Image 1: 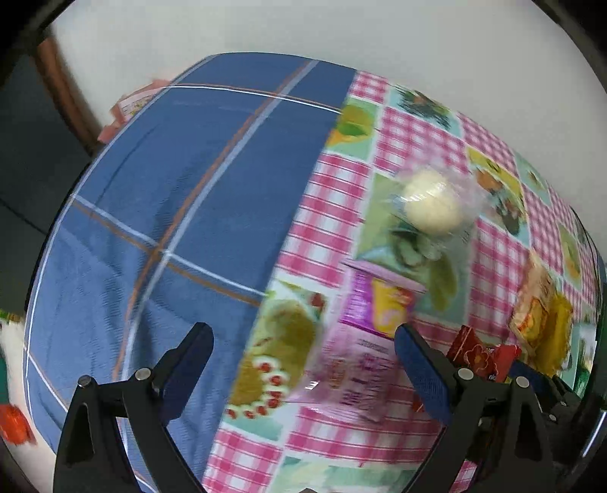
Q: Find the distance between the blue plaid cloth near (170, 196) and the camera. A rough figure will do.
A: 18 cm
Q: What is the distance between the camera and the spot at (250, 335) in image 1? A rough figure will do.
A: 15 cm
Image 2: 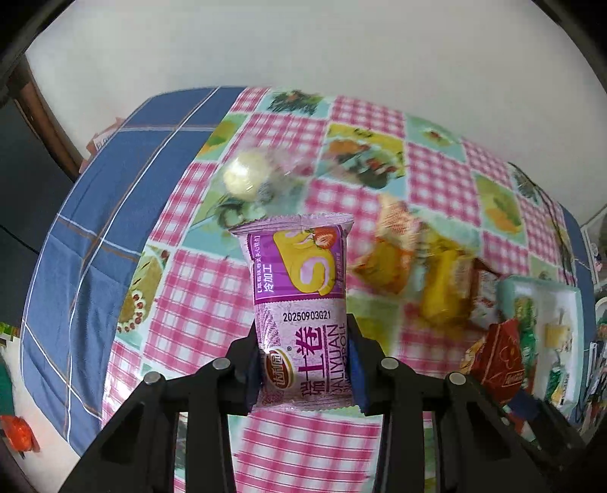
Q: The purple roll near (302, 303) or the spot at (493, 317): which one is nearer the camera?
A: the purple roll near (302, 303)
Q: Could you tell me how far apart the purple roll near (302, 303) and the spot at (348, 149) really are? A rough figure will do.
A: 26 cm
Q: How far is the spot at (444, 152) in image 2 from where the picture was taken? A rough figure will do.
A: 30 cm
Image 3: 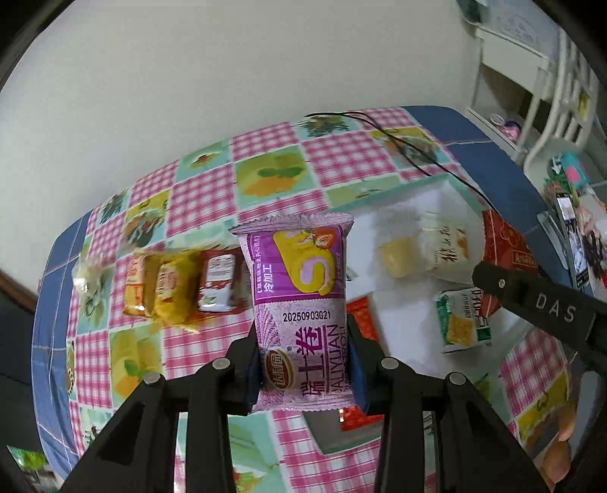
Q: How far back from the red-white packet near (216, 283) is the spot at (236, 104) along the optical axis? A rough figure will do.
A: 12 cm
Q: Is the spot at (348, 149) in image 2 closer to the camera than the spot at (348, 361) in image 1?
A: nope
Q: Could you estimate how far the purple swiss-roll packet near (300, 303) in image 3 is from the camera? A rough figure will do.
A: 9 cm
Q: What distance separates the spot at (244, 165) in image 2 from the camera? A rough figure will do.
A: 21 cm
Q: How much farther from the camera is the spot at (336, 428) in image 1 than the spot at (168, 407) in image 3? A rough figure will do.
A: 7 cm
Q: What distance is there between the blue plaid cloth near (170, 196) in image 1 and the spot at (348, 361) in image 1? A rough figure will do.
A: 19 cm
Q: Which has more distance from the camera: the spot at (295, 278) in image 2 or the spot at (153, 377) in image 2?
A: the spot at (295, 278) in image 2
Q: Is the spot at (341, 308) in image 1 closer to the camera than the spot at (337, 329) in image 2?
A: nope
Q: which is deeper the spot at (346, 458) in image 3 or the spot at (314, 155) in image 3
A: the spot at (314, 155) in image 3
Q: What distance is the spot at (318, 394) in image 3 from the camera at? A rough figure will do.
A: 9 cm
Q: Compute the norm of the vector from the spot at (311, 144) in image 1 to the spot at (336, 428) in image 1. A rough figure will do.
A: 25 cm
